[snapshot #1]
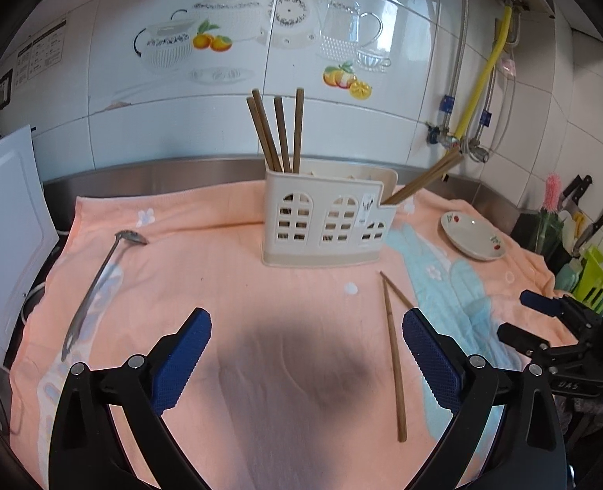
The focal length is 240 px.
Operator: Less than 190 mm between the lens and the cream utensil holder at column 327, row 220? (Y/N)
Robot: N
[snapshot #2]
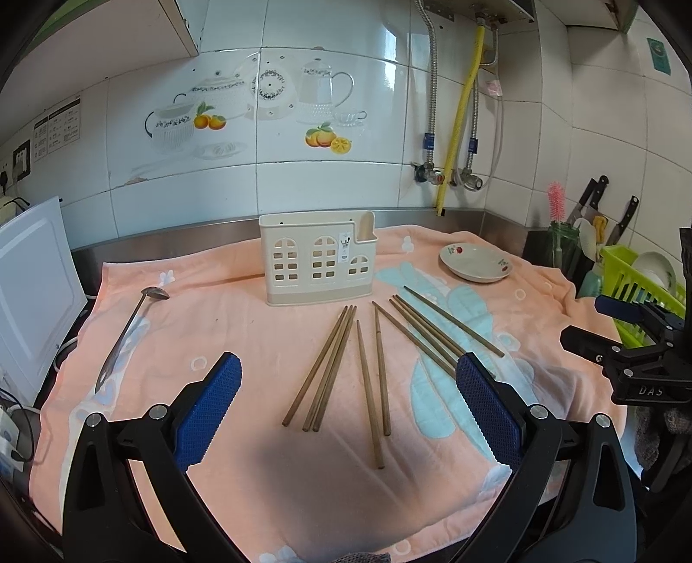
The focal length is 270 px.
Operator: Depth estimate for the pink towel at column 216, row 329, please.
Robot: 369 mm
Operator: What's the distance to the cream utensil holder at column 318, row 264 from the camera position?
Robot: 422 mm
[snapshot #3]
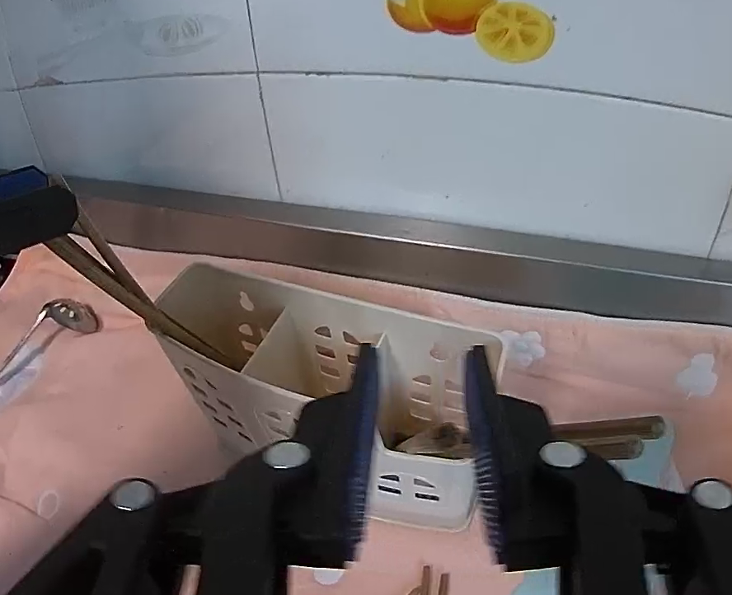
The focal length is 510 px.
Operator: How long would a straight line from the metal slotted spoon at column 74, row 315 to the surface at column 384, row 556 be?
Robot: 365 mm
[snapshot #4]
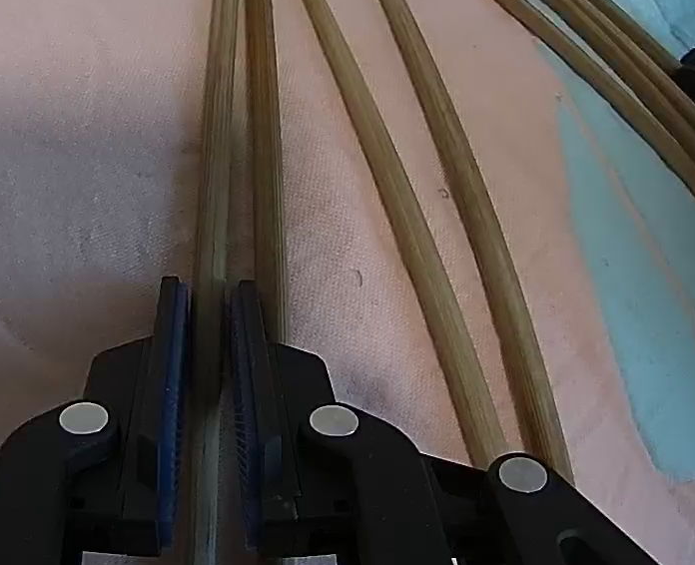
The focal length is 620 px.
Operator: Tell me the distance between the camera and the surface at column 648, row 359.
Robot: 158 mm
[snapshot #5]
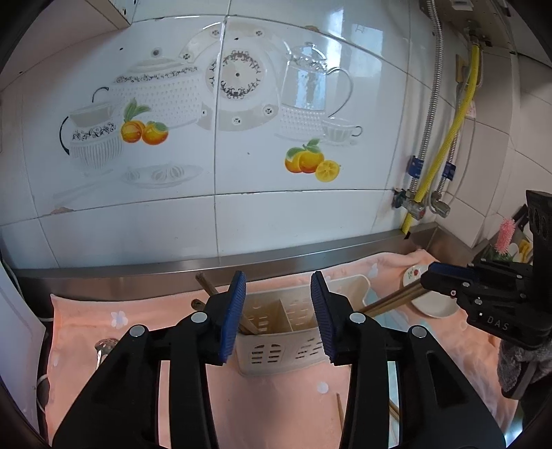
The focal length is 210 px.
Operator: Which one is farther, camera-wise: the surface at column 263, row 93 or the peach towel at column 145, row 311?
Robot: The peach towel at column 145, row 311
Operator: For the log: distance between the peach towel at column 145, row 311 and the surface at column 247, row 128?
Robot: 334 mm
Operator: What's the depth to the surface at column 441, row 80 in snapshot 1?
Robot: 369 mm
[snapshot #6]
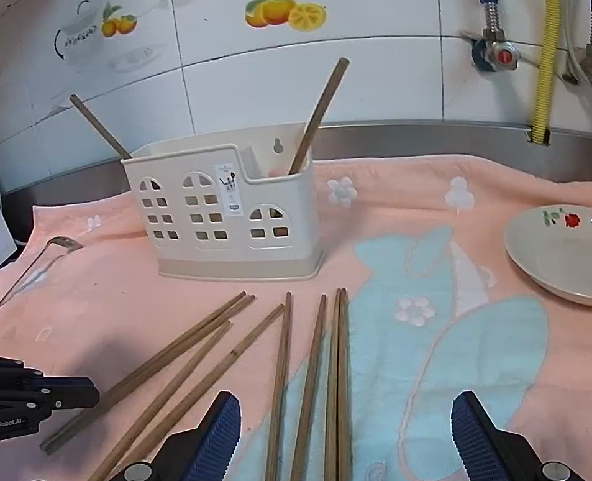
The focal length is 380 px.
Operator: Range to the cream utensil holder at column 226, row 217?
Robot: 357 mm
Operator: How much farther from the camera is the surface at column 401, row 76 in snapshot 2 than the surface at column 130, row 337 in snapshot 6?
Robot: 128 mm
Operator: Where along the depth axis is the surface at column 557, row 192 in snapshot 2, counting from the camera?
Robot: 466 mm
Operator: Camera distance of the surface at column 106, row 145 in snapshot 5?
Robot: 189 mm
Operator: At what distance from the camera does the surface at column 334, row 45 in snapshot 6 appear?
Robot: 418 mm
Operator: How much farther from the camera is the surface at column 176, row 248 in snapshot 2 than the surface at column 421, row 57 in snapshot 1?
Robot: 123 mm
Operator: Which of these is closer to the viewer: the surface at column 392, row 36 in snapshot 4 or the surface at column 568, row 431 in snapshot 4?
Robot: The surface at column 568, row 431 in snapshot 4
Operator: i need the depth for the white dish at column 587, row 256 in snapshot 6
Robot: 318 mm
